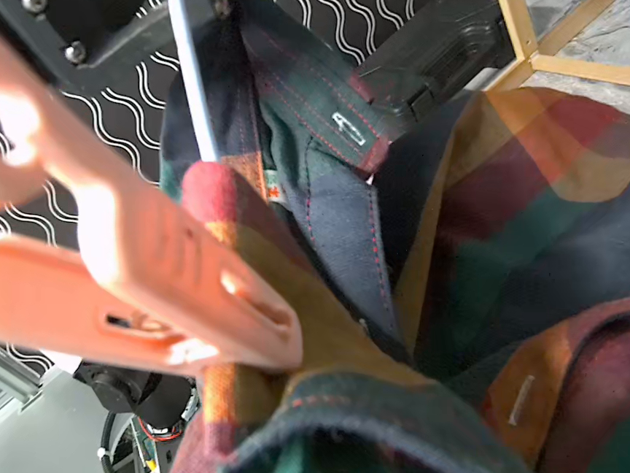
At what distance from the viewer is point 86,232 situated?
0.065 m

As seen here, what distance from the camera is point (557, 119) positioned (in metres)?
0.312

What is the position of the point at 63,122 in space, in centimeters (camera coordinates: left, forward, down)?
(3.3, 6.4, -1.4)

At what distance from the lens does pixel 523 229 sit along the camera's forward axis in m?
0.271

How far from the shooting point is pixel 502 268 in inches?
10.21

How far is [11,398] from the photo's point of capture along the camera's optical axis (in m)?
0.802

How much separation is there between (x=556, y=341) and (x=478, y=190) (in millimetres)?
118

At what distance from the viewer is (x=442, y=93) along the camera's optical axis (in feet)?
2.224

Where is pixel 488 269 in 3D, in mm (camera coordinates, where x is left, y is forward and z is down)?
(-91, 261, 17)

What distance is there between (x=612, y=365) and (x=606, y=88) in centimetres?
48.0

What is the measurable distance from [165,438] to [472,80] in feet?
1.909

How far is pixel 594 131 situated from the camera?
0.300 metres

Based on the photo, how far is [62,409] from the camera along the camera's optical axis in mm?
701

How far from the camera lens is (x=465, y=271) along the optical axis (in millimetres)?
267

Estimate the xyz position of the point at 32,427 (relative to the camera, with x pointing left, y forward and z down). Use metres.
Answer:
(0.429, 0.708, 0.270)
